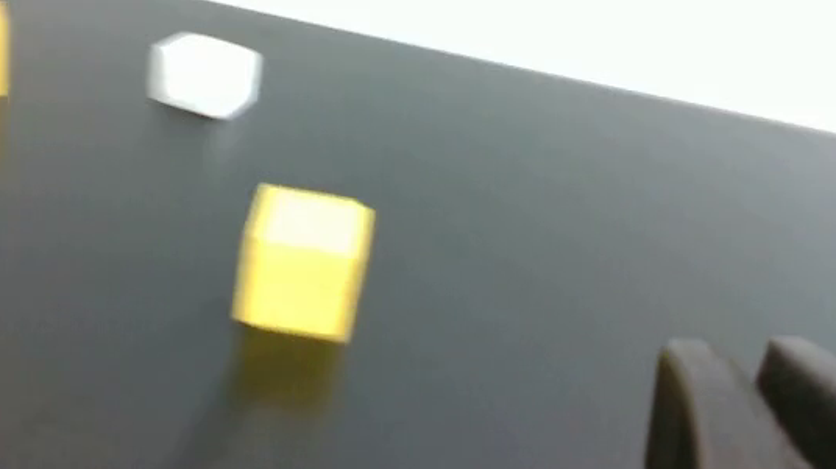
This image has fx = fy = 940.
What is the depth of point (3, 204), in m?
0.327
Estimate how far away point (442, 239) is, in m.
0.347
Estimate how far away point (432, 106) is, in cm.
44.5
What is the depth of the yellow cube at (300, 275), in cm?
29.3
